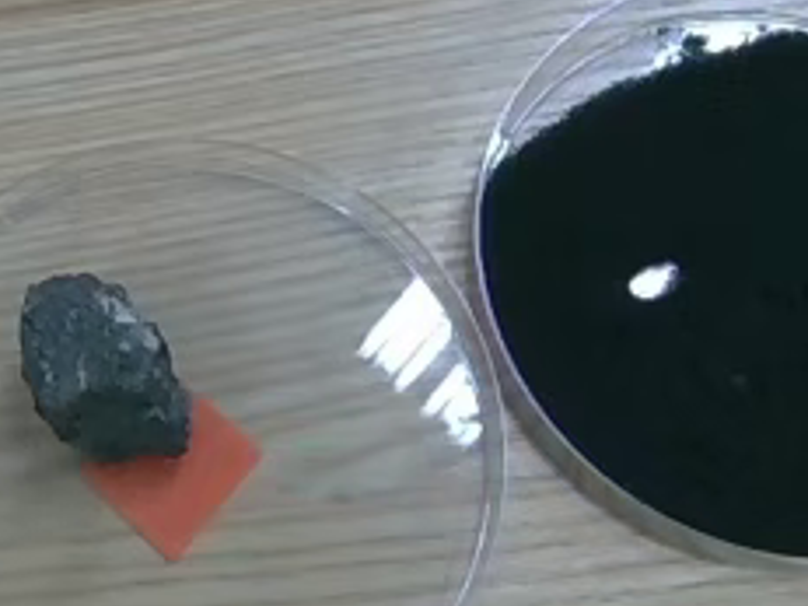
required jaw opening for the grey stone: 2.1 centimetres
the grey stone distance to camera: 18.8 centimetres
